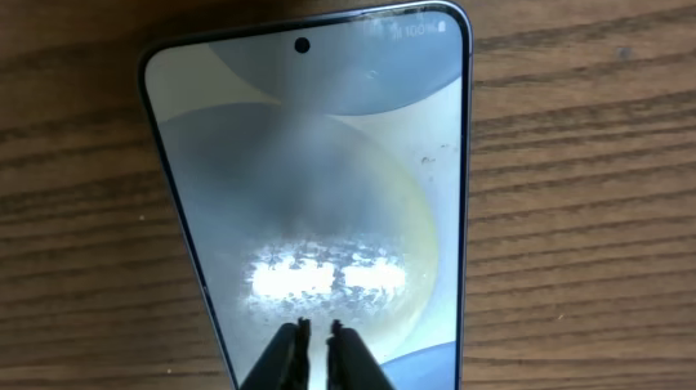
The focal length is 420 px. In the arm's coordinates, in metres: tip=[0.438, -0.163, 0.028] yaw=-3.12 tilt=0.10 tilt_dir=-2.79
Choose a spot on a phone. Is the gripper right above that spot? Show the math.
Phone: at (309, 111)
Going straight down, the gripper lands at: (310, 277)
Offset right in the image ≈ -0.001 m
Offset up in the image ≈ 0.048 m
Image right, in the arm's axes = (cos(yaw), sin(yaw)) = (cos(-3.12), sin(-3.12)) = (-1.000, -0.022)
Image up, in the arm's axes = (-sin(yaw), cos(yaw)) = (0.022, -1.000)
Move = offset right × image right + offset up × image up = -0.001 × (-1.000, -0.022) + 0.048 × (0.022, -1.000) = (0.002, -0.048) m
Target = tip + move = (0.438, -0.163) + (0.002, -0.048) = (0.440, -0.211) m
Distance to move = √(0.002² + (-0.048)²) = 0.048 m
Lined up (within 0.02 m)? 0.048 ≥ 0.02, so no
